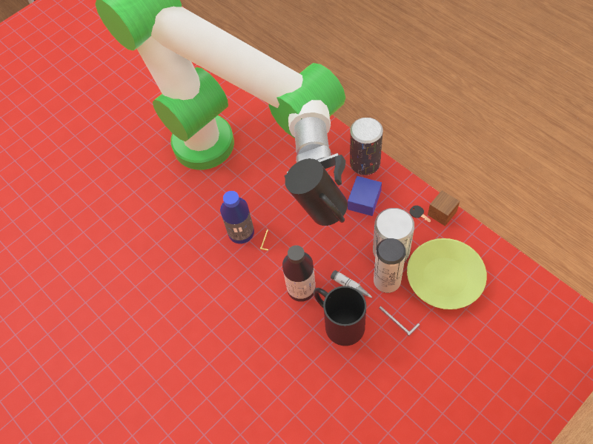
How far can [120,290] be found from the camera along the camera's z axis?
1293 mm

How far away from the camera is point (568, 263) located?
212.4 centimetres

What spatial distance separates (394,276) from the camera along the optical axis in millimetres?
1183

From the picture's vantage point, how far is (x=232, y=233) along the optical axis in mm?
1293

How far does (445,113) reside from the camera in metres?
2.467

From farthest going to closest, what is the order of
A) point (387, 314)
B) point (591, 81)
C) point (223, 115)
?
point (591, 81) > point (223, 115) > point (387, 314)

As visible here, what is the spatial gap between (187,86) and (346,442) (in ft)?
2.402

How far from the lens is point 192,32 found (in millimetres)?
1174

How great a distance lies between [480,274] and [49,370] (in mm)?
842

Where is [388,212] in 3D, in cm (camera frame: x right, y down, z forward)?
(17.3, -1.9, 121.3)

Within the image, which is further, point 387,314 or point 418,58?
point 418,58

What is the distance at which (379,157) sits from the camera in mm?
1360

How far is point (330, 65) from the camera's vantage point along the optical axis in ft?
8.630

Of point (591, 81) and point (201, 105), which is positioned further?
point (591, 81)

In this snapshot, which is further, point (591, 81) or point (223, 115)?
point (591, 81)

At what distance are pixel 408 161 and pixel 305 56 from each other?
2.179 ft

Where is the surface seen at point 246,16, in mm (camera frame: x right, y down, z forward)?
(-218, -897, 2806)

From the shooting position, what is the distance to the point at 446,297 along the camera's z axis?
1233 millimetres

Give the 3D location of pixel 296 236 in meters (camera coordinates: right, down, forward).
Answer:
(-0.001, 0.030, 1.327)

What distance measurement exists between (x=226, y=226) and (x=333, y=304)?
0.876ft

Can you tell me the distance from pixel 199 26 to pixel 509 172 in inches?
58.62

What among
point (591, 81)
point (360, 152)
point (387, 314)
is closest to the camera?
point (387, 314)

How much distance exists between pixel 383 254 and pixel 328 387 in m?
0.261
